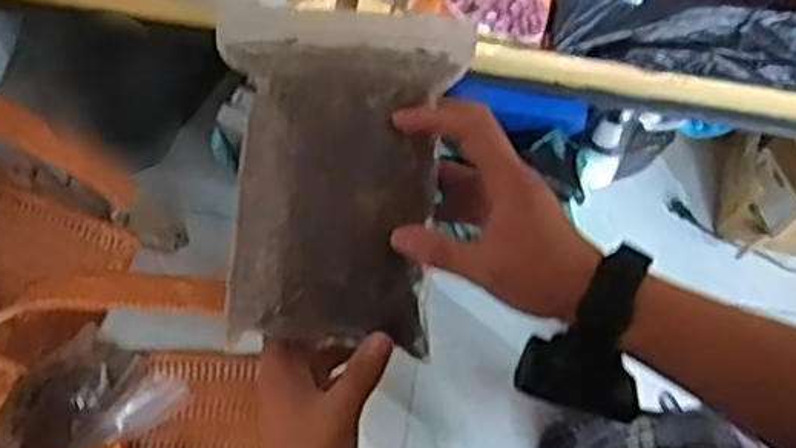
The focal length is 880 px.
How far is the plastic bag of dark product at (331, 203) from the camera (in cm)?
53.7
